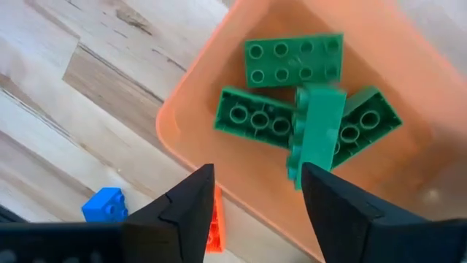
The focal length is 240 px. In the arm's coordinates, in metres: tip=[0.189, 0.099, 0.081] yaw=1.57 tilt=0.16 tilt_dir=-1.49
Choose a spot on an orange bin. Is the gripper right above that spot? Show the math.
Orange bin: at (190, 139)
Spot straight below the gripper: (268, 123)
Offset right in the picture ≈ -0.069 m
Offset up in the picture ≈ -0.026 m
Picture right, in the arm's axes = (cos(yaw), sin(yaw)) = (cos(1.57), sin(1.57)) = (0.001, 1.000)
Picture up, in the arm's axes = (-sin(yaw), cos(yaw)) = (-1.000, 0.001)
Move = offset right × picture right + offset up × picture up = -0.069 × (0.001, 1.000) + (-0.026) × (-1.000, 0.001) = (0.026, -0.069) m
Target = tip + move = (0.189, 0.099) + (0.026, -0.069) = (0.215, 0.030) m
Distance to move = √(0.026² + (-0.069)²) = 0.074 m
Lined up (within 0.02 m)? 0.074 ≥ 0.02, so no
